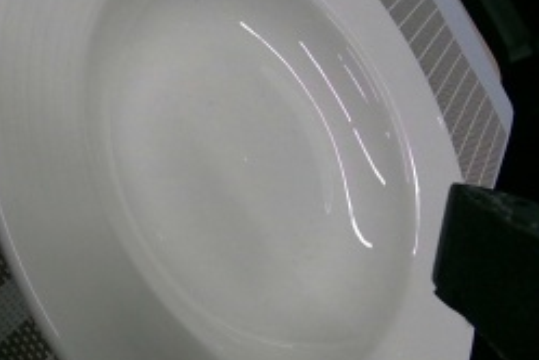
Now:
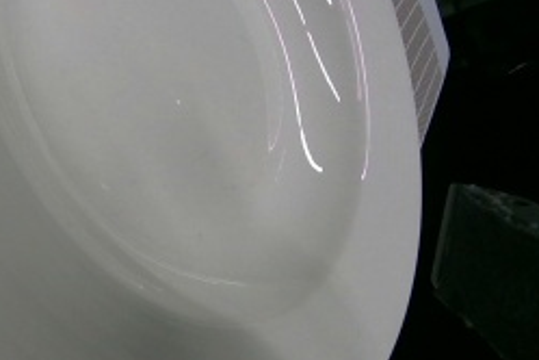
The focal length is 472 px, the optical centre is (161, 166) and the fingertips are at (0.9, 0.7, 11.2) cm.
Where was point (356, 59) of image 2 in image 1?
[402, 147]
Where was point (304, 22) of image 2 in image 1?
[349, 120]
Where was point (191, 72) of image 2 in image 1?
[251, 173]
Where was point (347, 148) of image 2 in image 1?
[396, 226]
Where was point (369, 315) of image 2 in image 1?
out of view
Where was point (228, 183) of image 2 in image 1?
[286, 261]
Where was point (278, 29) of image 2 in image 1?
[327, 126]
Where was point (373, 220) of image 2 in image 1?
[424, 290]
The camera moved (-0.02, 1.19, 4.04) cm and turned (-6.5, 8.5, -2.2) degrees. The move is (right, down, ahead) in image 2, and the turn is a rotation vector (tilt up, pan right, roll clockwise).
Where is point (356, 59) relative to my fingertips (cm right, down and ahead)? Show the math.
Match in image 1: (402, 147)
Lens distortion: small
With the camera's turn undone = (402, 147) rotated by (6.5, -8.5, 2.2) degrees = (323, 103)
Parallax in y = 103 - 59 = 44 px
Pixels from centre = 103 - 166 = -63 px
Depth = (focal length * move down - pixels from centre * move ahead) / parallax = (472 * 1.19 - (-63) * 4.04) / 44 = (561.68 - (-254.52)) / 44 = 816.2 / 44 = 18.6 cm
Right of the camera = (x - centre x) * depth / focal length = (356 - 161) * 18.6 / 472 = 7.7 cm
Down from the camera = (y - centre y) * depth / focal length = (59 - 166) * 18.6 / 472 = -4.2 cm
From the fingertips = (right, down, depth) - fingertips = (7.7, -4.2, 18.6) - (0.9, 0.7, 11.2) = (6.8, -4.9, 7.4) cm
Between the fingers? no
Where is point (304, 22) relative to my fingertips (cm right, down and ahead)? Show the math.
Match in image 1: (349, 120)
Lens distortion: small
With the camera's turn undone = (349, 120) rotated by (6.5, -8.5, 2.2) degrees = (277, 74)
Parallax in y = 74 - 22 = 52 px
Pixels from centre = 74 - 166 = -92 px
Depth = (focal length * move down - pixels from centre * move ahead) / parallax = (472 * 1.19 - (-92) * 4.04) / 52 = (561.68 - (-371.68)) / 52 = 933.36 / 52 = 17.9 cm
Right of the camera = (x - centre x) * depth / focal length = (304 - 161) * 17.9 / 472 = 5.4 cm
Down from the camera = (y - centre y) * depth / focal length = (22 - 166) * 17.9 / 472 = -5.5 cm
From the fingertips = (right, down, depth) - fingertips = (5.4, -5.5, 17.9) - (0.9, 0.7, 11.2) = (4.5, -6.2, 6.7) cm
Between the fingers? no
